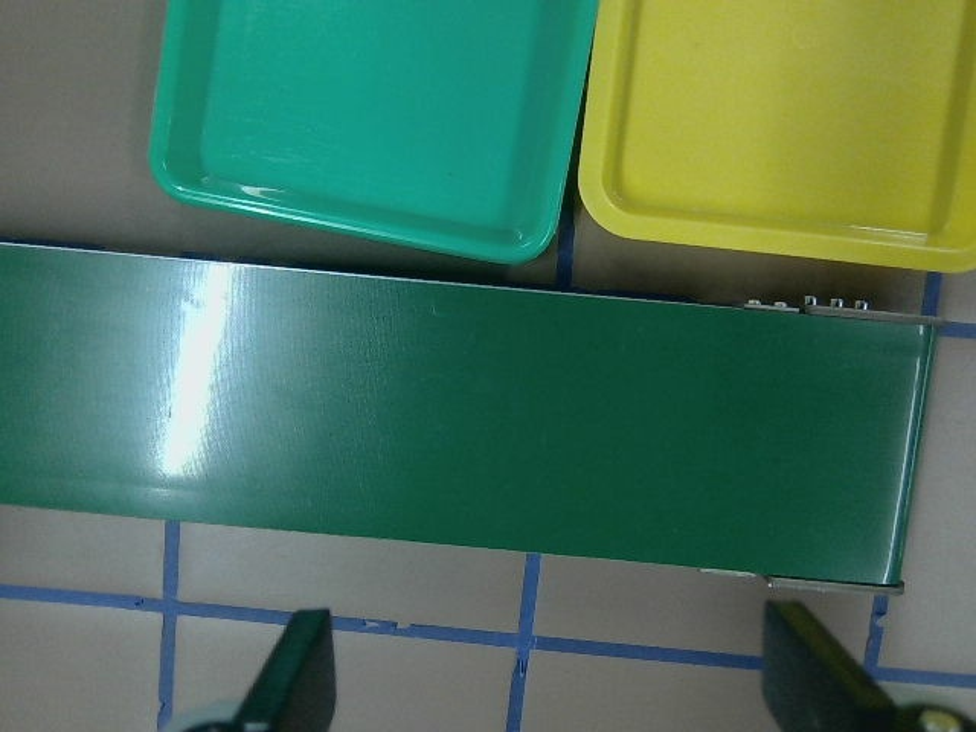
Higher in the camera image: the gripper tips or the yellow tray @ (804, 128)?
the yellow tray @ (804, 128)
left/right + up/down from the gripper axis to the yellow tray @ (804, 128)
18.2 cm right / 17.3 cm up
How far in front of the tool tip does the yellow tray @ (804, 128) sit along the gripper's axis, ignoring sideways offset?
approx. 30.1 cm
